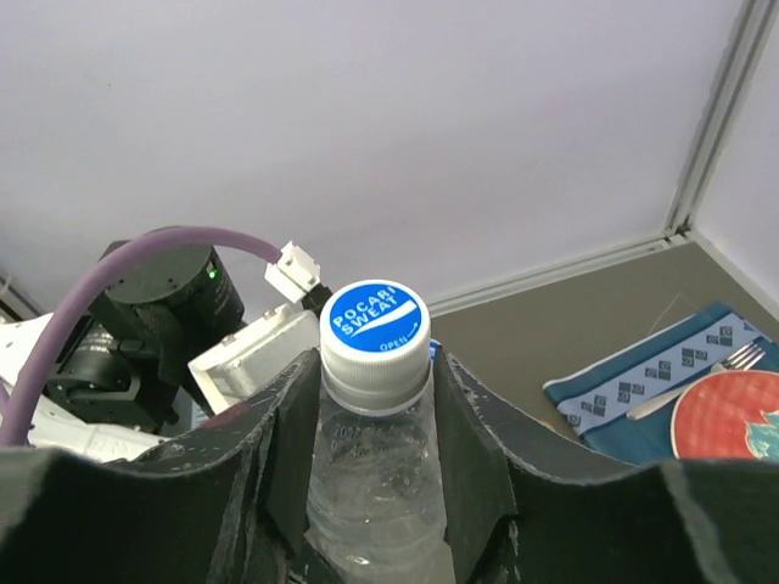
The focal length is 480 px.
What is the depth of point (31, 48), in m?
0.45
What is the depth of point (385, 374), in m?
0.12
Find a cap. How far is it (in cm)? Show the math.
Pixel: (374, 321)
Endpoints: (375, 280), (375, 414)
Size in the image = 414 − 280 = 134 px
Actual size ≈ 3.7 cm
Depth = focal length × actual size / size in the image = 480 × 3.7 / 134 = 13.3 cm
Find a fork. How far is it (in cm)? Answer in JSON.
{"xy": [750, 353], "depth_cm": 62.1}
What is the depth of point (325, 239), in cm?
69.4
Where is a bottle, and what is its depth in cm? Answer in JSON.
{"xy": [377, 516], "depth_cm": 15.3}
